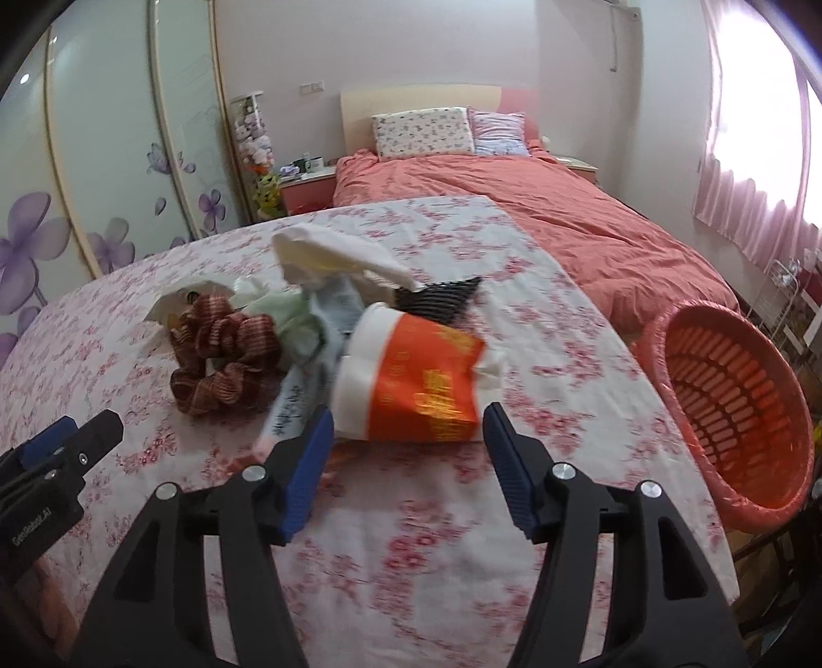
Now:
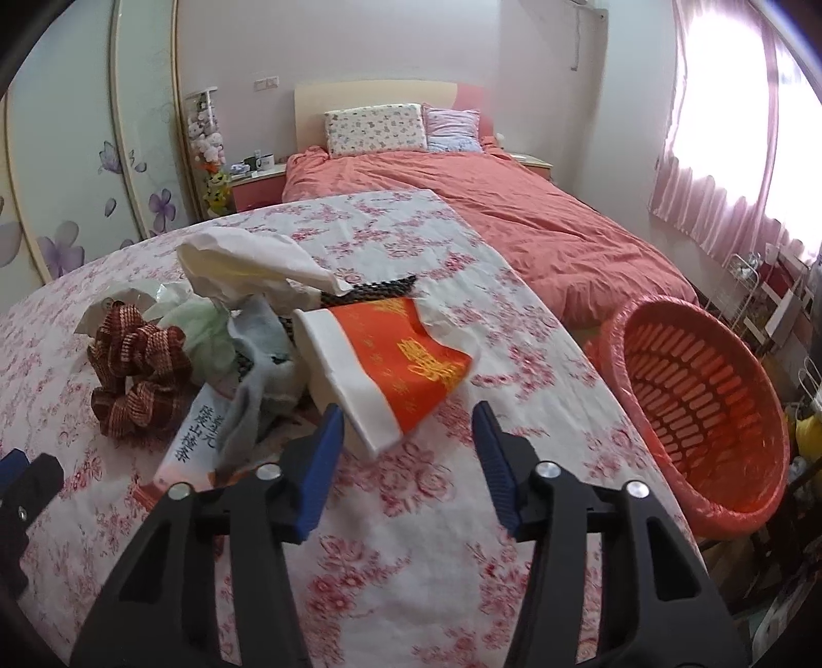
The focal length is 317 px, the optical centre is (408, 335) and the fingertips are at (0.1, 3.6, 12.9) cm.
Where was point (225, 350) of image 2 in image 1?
[308, 338]
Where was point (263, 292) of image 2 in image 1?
[348, 284]
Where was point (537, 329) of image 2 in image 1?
[588, 328]
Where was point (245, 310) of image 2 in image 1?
[331, 301]
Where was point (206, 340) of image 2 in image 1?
[291, 328]
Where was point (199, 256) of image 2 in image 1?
[292, 246]
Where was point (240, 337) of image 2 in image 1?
[325, 327]
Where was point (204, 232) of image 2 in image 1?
[296, 226]
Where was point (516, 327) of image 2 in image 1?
[569, 325]
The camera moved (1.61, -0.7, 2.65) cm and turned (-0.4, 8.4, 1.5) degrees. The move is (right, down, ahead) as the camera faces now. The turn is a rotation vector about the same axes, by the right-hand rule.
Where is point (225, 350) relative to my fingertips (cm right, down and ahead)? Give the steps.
Same point in image 1: (308, 338)
Lens distortion: too large to triangulate
Estimated depth ~ 18.1 cm
Right of the camera ~ -11.9 cm
Down from the camera ~ 1.0 cm
Offset = (right, down, depth) - fingertips = (-11.9, 1.0, 18.1) - (0.1, 3.6, 12.9) = (-12.0, -2.6, 5.2) cm
Between the fingers? no
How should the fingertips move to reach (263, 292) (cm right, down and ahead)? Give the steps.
Same point in image 1: (348, 284)
Lens distortion: too large to triangulate
Estimated depth ~ 18.4 cm
Right of the camera ~ -9.2 cm
Down from the camera ~ -2.8 cm
Offset = (right, down, depth) - fingertips = (-9.2, -2.8, 18.4) - (0.1, 3.6, 12.9) = (-9.3, -6.4, 5.5) cm
Between the fingers? no
